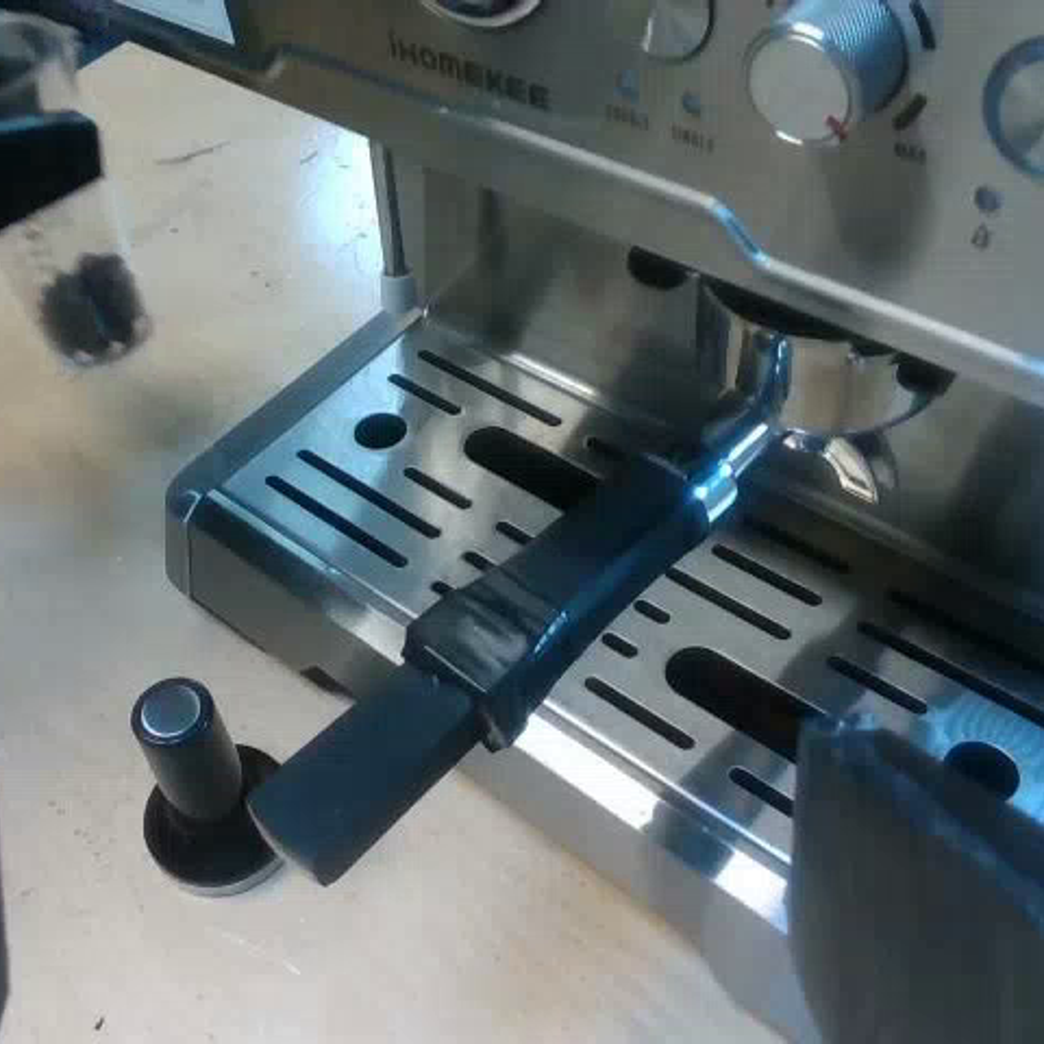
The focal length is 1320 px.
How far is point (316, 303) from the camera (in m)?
0.611
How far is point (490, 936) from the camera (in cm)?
40.1
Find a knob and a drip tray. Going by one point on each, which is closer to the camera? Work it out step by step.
Knob: pixel (827, 64), depth ≈ 17.9 cm
Drip tray: pixel (403, 477), depth ≈ 45.2 cm
Compare the depths: 17.9 < 45.2
Answer: knob
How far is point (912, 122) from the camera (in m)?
0.186
